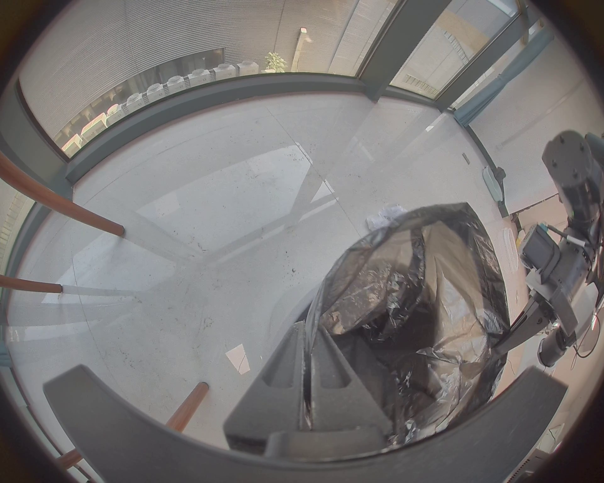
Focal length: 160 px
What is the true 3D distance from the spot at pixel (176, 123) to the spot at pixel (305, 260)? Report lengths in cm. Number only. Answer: 62.5
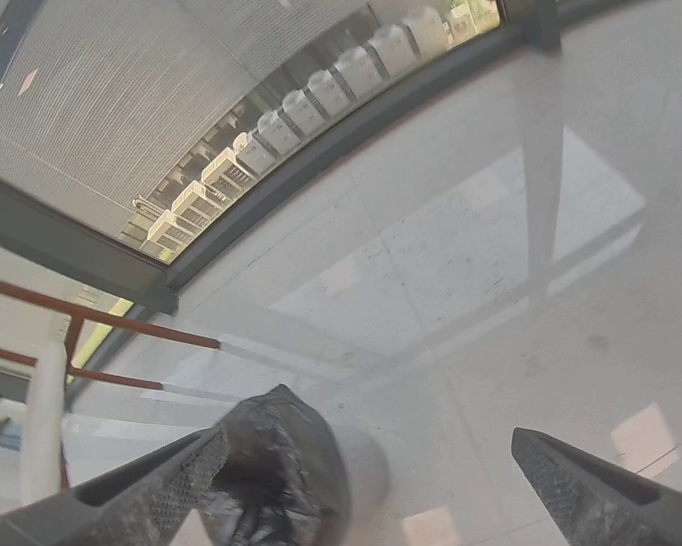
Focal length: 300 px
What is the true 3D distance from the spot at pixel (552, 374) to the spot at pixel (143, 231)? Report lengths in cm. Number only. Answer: 122.4
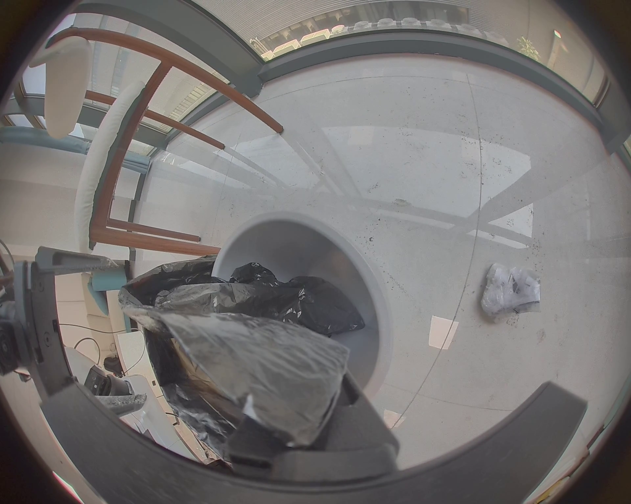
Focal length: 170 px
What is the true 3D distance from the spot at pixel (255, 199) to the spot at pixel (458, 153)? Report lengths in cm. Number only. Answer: 56.4
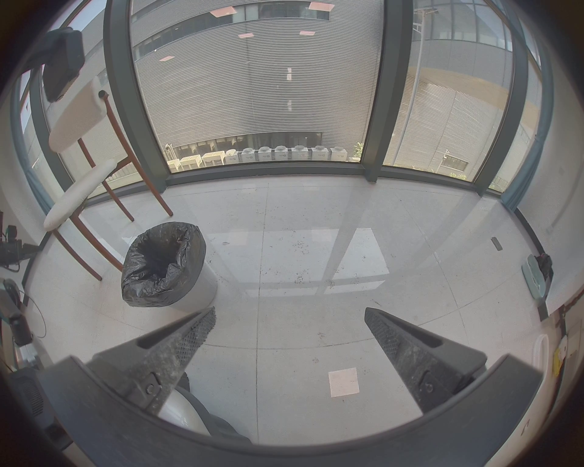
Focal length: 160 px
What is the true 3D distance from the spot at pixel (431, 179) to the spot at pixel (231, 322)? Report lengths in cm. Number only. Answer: 165.5
